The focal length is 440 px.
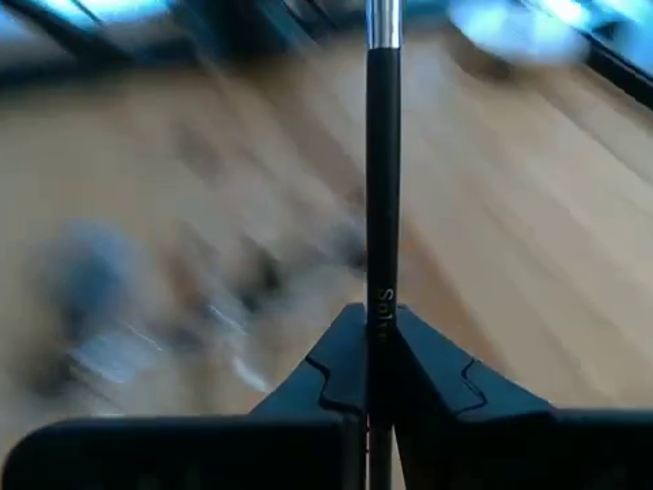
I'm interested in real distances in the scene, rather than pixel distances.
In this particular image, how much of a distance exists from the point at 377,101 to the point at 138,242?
28.8cm

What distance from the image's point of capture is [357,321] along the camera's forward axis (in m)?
0.09

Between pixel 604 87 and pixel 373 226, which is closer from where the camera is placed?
pixel 373 226

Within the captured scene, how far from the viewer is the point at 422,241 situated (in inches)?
13.12

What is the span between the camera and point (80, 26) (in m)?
0.44

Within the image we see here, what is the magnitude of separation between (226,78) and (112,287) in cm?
26.1

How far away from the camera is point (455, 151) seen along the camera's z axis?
0.40 m

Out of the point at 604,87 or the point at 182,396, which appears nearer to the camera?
the point at 182,396

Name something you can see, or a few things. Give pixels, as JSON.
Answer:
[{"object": "silvery ferrule", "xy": [381, 14]}]

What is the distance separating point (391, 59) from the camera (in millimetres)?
78

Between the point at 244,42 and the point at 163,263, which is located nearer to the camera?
the point at 163,263

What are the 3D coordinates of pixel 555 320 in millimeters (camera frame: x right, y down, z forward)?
(156, 51, 293)

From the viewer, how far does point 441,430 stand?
6.2cm

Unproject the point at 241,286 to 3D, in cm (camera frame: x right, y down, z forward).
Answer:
(-5.8, 2.9, 30.5)

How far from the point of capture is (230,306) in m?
0.29

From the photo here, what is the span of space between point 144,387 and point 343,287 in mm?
138

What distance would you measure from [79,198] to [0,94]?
18.0cm

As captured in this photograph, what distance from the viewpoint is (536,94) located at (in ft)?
1.51
